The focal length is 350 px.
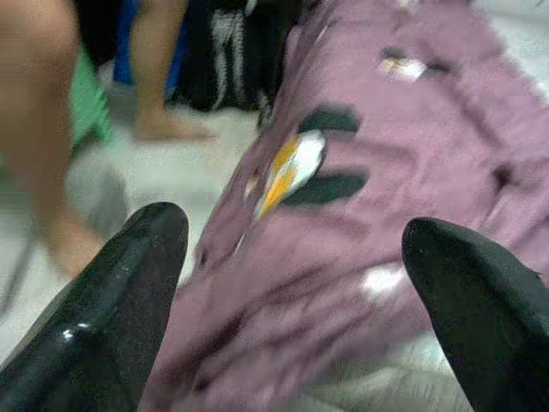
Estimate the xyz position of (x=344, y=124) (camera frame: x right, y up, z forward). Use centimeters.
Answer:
(9.2, 10.8, 46.1)

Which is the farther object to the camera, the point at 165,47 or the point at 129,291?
the point at 165,47

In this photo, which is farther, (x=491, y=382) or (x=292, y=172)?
(x=292, y=172)

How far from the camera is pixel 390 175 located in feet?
1.214

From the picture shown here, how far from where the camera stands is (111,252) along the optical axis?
0.069 meters

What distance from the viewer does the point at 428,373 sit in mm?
250

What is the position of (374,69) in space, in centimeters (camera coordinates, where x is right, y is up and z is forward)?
(18.1, 24.8, 62.6)

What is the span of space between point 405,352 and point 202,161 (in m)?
0.859

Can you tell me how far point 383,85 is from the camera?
0.573 metres

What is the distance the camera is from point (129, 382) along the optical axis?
0.219ft

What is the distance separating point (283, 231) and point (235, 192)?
64.7 centimetres

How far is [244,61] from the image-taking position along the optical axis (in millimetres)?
1119

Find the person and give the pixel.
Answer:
(51, 129)

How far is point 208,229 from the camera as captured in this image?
32.90 inches

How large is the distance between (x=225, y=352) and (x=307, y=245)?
0.113 metres

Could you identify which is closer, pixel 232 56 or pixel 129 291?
pixel 129 291

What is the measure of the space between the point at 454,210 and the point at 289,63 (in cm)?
93.1

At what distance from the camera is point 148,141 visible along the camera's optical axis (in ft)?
3.410
